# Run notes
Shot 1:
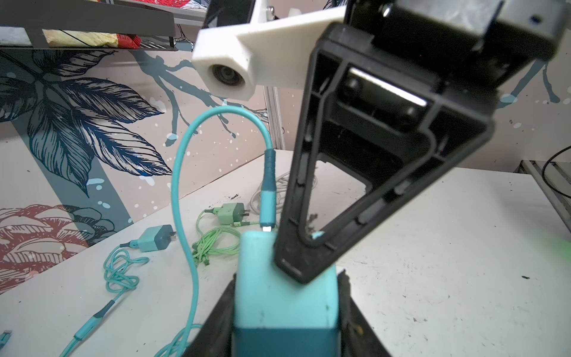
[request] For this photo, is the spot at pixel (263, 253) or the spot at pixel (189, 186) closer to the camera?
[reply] Pretty sure it's the spot at pixel (263, 253).
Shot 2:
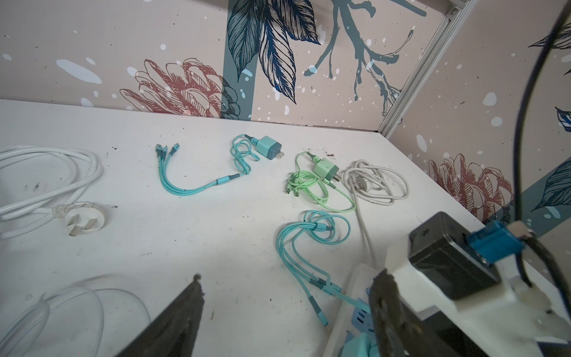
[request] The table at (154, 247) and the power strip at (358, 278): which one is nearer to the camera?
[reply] The table is in front.
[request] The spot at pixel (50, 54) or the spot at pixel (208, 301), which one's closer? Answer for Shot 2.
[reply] The spot at pixel (208, 301) is the nearer one.
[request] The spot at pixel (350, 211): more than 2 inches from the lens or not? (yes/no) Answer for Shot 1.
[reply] yes
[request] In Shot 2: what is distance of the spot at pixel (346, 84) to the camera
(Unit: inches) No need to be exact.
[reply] 26 inches.
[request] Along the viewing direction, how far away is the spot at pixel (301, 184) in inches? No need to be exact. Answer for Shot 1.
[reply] The spot at pixel (301, 184) sits about 3 inches away.
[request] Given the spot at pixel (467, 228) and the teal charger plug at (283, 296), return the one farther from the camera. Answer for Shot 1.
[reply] It would be the spot at pixel (467, 228).
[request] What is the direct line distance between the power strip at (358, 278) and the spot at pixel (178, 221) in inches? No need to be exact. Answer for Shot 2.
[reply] Roughly 11 inches in a straight line.
